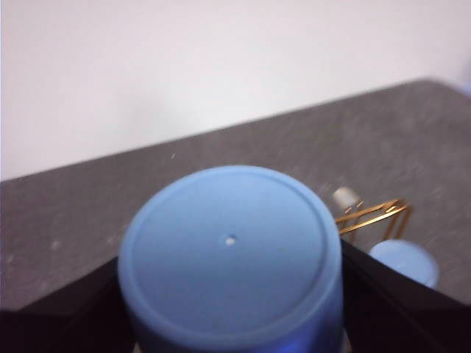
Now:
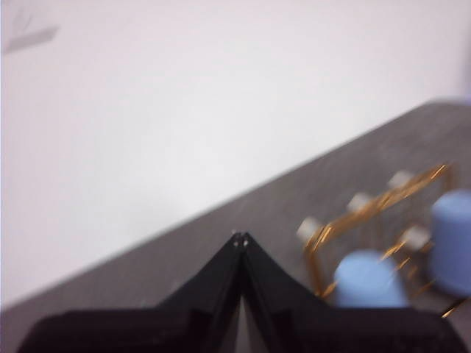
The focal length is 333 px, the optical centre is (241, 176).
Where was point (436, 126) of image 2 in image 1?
[418, 113]
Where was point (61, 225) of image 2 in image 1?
out of view
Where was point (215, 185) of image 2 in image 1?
[150, 120]
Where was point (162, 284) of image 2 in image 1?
[53, 227]
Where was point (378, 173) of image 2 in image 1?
[337, 154]
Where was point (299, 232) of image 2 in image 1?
hidden
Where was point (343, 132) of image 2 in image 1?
[318, 91]
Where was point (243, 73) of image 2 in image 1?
out of view
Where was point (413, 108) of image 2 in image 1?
[403, 82]
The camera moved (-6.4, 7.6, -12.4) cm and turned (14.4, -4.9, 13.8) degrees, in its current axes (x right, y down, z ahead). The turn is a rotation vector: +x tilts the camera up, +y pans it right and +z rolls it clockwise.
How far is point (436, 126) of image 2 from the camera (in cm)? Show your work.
Match in image 1: (418, 113)
Lens distortion: small
Corrected for the turn = (418, 113) rotated by (-14.4, 4.9, -13.8) degrees = (439, 151)
Disparity in y = 151 − 126 = 25 px
Pixels from centre = 151 − 176 = -25 px
Depth = (focal length × move down − pixels from centre × move ahead) ÷ disparity = (333 × 7.6 − (-25) × (-12.4)) ÷ 25 = (2530.8 − 310) ÷ 25 = 2220.8 ÷ 25 = 88.8 cm
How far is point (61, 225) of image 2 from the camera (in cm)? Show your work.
Match in image 1: out of view, so can't triangulate
Depth by eye ≈ 70.9 cm
